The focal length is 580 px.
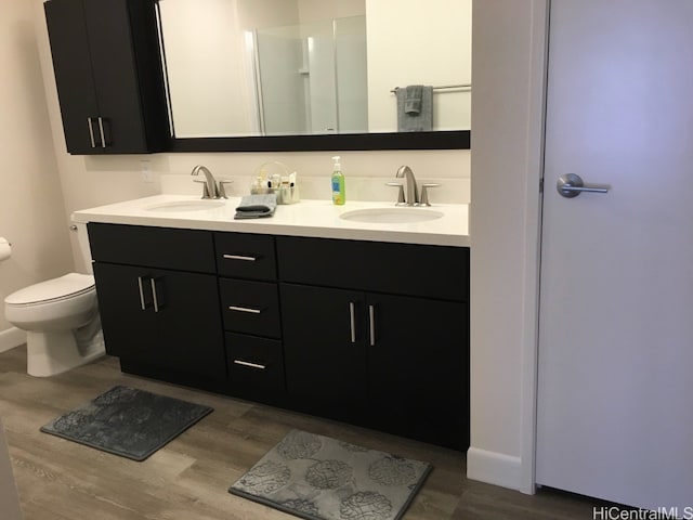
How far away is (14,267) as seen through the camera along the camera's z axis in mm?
3311

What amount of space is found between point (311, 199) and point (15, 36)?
1.95 meters

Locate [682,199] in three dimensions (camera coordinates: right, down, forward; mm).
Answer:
(870, -155, 1510)

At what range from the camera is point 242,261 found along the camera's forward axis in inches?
91.7

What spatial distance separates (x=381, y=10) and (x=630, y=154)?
1.25m

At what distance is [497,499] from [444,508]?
0.18 meters

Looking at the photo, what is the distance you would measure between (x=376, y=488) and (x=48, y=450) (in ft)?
4.29

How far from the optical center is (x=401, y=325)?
2.04m

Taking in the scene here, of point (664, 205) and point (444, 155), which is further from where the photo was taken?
point (444, 155)

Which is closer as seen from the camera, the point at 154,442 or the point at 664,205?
the point at 664,205

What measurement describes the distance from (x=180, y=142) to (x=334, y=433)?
169cm

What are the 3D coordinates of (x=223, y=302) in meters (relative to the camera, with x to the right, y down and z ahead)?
(-0.51, 0.18, 2.43)

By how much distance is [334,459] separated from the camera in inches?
83.0

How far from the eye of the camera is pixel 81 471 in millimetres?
2129

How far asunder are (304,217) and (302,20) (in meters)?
0.90

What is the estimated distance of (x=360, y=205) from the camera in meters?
2.52

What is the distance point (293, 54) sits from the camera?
2.59 meters

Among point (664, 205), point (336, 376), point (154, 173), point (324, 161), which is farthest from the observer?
point (154, 173)

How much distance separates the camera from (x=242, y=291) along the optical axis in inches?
93.0

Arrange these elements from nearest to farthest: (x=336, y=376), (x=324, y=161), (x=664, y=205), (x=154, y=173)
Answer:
(x=664, y=205), (x=336, y=376), (x=324, y=161), (x=154, y=173)

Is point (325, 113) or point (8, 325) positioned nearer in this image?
point (325, 113)

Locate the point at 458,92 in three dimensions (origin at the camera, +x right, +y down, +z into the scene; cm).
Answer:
(44, -66, 229)

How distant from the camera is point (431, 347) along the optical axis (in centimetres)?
201
